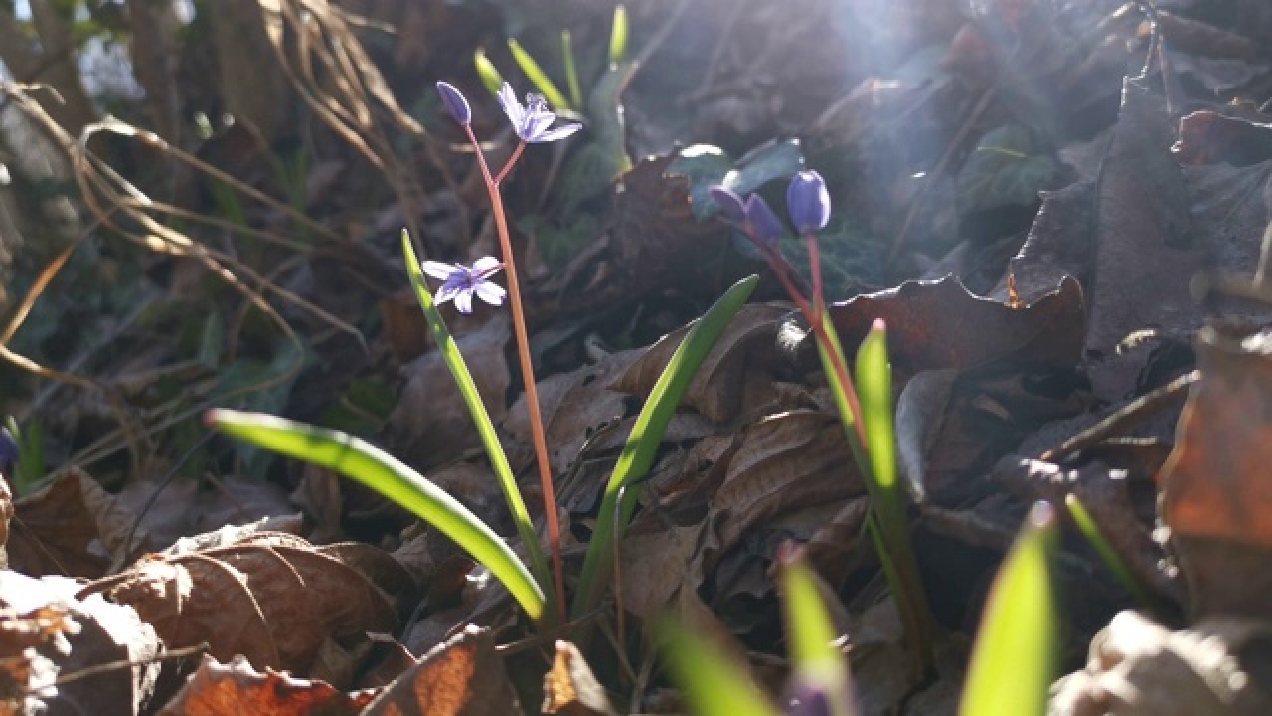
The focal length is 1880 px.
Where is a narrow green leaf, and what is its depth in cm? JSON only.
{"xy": [477, 418], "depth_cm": 38.2}
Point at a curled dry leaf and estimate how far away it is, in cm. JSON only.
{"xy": [263, 601], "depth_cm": 41.4}
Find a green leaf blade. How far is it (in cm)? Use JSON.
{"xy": [392, 490], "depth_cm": 34.5}
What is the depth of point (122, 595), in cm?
40.5
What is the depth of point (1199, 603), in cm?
31.9
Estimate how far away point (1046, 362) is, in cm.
40.3
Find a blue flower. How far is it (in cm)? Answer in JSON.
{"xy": [533, 118], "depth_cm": 39.5}
